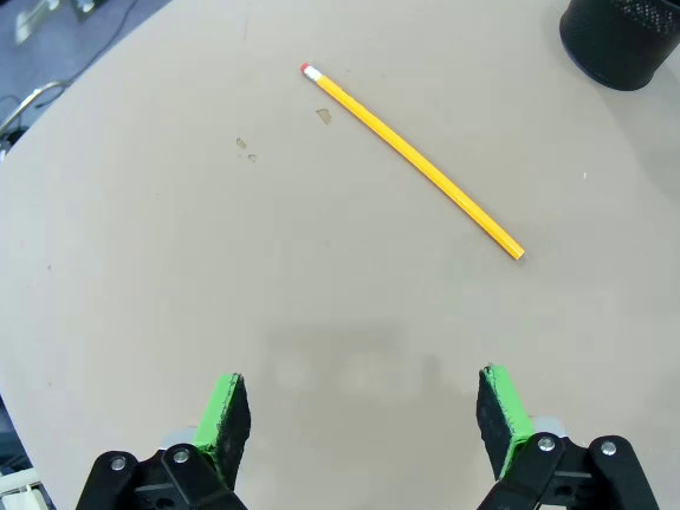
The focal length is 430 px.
### How far off is the surface at (672, 363) from whoever took this picture?
0.205 m

### Can you tell how far the surface at (116, 30) is from the camera?
1.489 m

### Would the surface at (41, 427) be more than 0.12 m from the camera in this shot? (yes/no)
yes

### what depth is the surface at (582, 10) at
0.203 m

### Give me the range from the camera to the surface at (44, 65).
1.526 m

### Give the depth of the surface at (503, 207) relative to the camera.
0.239 m

### What's the camera's distance to the surface at (10, 343)?
0.286 m

### The surface at (10, 343) from the surface at (582, 10), distance?
0.495 m

